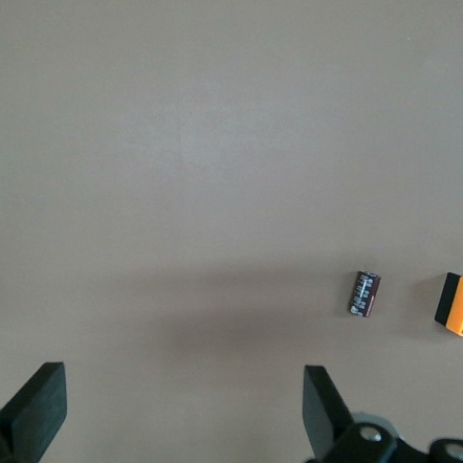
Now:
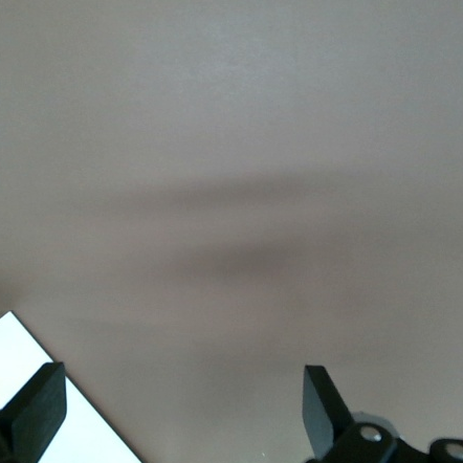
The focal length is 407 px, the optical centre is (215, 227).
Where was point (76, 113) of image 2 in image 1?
[9, 172]
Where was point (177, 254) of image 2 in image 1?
[82, 289]
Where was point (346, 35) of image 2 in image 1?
[215, 126]
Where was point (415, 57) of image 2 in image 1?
[267, 144]
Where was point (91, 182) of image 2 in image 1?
[16, 227]
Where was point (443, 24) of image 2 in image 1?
[285, 123]
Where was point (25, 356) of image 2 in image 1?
out of view
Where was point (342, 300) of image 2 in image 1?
[218, 334]
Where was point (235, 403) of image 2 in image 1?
[128, 429]
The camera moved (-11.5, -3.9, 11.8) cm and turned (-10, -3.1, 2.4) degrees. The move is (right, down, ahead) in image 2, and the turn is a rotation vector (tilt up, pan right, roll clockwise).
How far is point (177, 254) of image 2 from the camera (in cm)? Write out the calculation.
Same point in image 1: (82, 289)
Lens distortion: small
With the camera's turn undone = (82, 289) rotated by (10, 3.1, -2.4) degrees = (109, 222)
Disparity in x = 109 - 177 = -68 px
Pixels from centre = 109 - 215 = -106 px
Depth = (focal length · move right - pixels from centre · move ahead) / disparity = (407 · (-11.5) - (-106) · 11.8) / (-68) = (-4680.5 - (-1250.8)) / (-68) = -3429.7 / (-68) = 50.4 cm
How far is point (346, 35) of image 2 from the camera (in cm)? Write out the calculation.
Same point in image 1: (215, 126)
Lens distortion: small
With the camera's turn undone = (215, 126) rotated by (10, 3.1, -2.4) degrees = (232, 46)
Disparity in x = 232 - 346 = -114 px
Pixels from centre = 232 - 215 = 17 px
Depth = (focal length · move right - pixels from centre · move ahead) / disparity = (407 · (-11.5) - 17 · 11.8) / (-114) = (-4680.5 - 200.6) / (-114) = -4881.1 / (-114) = 42.8 cm
